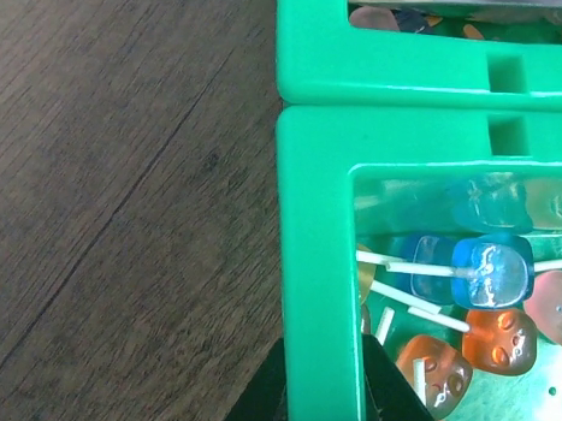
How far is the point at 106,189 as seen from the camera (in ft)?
0.457

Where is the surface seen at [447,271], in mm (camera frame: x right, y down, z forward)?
(46, 17, 126)

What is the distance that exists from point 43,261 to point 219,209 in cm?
4.9

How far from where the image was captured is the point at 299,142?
6.7 centimetres

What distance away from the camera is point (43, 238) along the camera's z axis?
136 millimetres

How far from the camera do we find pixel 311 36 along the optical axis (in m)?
0.068

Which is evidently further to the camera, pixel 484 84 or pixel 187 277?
pixel 187 277

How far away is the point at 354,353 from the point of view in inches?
2.56

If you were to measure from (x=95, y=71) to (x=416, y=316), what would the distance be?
0.119 meters

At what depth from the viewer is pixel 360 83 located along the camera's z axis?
66 millimetres

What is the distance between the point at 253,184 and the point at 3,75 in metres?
0.078

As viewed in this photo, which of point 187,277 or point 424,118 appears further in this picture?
point 187,277

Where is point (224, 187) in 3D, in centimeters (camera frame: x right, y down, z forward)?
(-1.7, -0.7, 14.3)

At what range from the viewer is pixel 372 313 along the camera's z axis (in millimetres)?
134

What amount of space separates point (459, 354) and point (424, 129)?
0.087 meters

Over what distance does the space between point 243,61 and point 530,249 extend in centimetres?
10.3

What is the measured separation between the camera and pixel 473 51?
2.70 inches

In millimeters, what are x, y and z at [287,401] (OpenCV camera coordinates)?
(1, 27, 67)

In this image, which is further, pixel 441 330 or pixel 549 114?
pixel 441 330

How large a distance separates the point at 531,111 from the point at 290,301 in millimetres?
47

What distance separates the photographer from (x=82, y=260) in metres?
0.136
